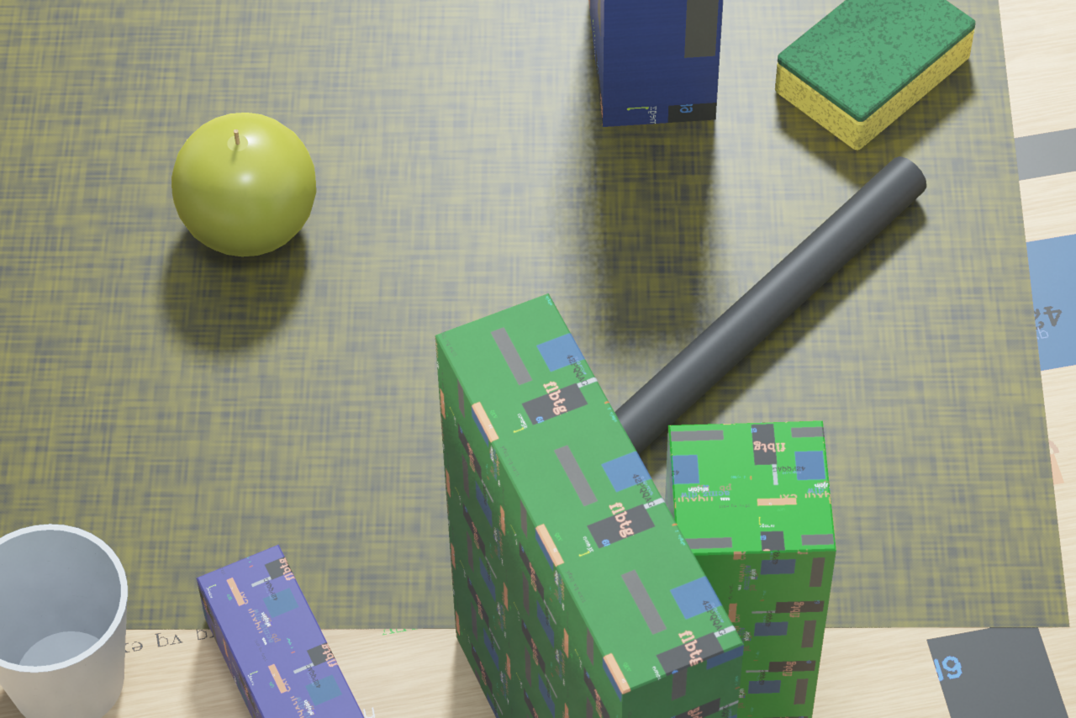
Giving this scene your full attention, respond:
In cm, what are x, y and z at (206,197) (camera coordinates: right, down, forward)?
(-17.7, -8.7, 155.7)

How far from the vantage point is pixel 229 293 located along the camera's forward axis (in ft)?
5.23

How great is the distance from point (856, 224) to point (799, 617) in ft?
1.12

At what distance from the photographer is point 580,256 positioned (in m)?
1.61

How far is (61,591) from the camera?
1.45 m

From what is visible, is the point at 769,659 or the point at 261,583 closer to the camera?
the point at 769,659

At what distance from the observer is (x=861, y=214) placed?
5.214ft

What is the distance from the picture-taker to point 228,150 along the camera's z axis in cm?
155.9

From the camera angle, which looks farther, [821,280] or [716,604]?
[821,280]

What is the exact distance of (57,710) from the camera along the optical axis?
1.42 metres

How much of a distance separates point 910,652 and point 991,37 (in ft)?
1.35

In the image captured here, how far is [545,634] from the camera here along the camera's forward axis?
4.120 ft

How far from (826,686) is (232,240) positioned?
0.40 m

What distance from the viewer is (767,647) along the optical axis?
1329 mm

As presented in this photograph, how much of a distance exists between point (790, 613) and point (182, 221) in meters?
0.46

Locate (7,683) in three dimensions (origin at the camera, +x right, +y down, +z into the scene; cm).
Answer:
(-25.4, 15.6, 139.8)

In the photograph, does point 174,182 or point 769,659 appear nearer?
point 769,659

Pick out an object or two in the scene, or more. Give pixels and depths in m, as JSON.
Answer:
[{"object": "sponge", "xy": [872, 62], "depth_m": 1.641}]
